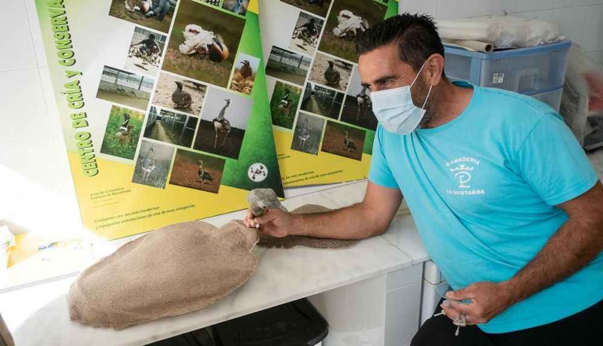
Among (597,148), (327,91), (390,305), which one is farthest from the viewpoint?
(597,148)

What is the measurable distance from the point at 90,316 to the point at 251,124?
80 cm

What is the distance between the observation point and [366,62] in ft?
4.24

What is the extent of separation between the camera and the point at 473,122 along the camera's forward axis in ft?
4.14

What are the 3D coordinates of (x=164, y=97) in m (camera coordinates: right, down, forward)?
(-0.43, -0.24, 1.60)

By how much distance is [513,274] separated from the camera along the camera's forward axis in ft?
4.24

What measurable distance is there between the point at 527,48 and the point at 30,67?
5.24 ft

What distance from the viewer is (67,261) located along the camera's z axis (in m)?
1.49

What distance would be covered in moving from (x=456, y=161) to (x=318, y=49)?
748 mm

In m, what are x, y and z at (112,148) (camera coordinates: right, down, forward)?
(-0.58, -0.07, 1.56)

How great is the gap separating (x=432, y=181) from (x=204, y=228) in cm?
63

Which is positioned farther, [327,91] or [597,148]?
[597,148]

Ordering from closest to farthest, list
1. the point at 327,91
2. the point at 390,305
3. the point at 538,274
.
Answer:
the point at 538,274 → the point at 390,305 → the point at 327,91

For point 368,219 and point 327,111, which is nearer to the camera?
point 368,219

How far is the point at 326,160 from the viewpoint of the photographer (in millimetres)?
1896

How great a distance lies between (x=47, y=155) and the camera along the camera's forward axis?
1.53 meters

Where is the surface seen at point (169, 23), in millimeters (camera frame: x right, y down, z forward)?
(-400, -454, 1549)

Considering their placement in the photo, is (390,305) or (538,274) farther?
(390,305)

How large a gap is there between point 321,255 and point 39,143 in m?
0.89

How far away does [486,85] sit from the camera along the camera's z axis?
1746mm

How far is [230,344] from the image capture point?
1.64 m

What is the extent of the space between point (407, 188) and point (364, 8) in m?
0.77

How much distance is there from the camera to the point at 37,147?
1.51 meters
